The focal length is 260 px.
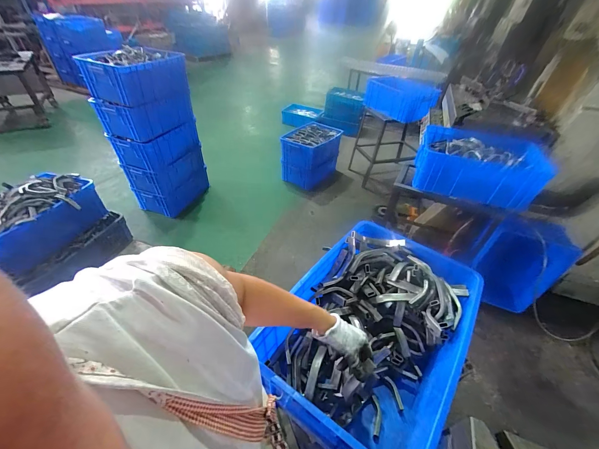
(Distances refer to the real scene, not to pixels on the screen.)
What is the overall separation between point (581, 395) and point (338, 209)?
1652 millimetres

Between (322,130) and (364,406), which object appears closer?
(364,406)

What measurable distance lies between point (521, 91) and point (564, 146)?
45.7 cm

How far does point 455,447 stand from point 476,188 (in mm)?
1121

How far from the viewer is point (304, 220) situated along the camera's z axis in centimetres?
215.1

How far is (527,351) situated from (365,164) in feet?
5.833

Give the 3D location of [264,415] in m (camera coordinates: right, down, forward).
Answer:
(-0.031, 0.172, 0.236)

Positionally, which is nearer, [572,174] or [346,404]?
[346,404]

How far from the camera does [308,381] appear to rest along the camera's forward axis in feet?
1.960

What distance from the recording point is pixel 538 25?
1200mm

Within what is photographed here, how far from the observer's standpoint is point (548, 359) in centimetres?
135.6

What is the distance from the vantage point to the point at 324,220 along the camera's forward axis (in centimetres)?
207.9

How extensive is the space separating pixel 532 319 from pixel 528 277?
0.283 metres

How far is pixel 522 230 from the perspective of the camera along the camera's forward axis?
1.287 metres

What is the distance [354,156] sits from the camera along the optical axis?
255.4 centimetres

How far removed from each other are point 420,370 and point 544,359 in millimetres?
1225

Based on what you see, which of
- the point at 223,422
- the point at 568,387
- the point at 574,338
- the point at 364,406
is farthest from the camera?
the point at 574,338

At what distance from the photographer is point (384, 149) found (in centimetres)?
271.3

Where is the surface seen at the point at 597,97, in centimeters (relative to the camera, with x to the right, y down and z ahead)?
(126.5, -54.0, 111.6)

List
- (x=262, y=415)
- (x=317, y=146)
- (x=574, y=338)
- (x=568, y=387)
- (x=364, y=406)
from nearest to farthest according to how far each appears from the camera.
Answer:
(x=262, y=415) < (x=364, y=406) < (x=568, y=387) < (x=574, y=338) < (x=317, y=146)

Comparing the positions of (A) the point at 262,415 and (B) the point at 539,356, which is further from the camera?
(B) the point at 539,356

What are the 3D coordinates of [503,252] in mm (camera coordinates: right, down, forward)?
(1087, 148, 1401)

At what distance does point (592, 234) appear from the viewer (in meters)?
1.323
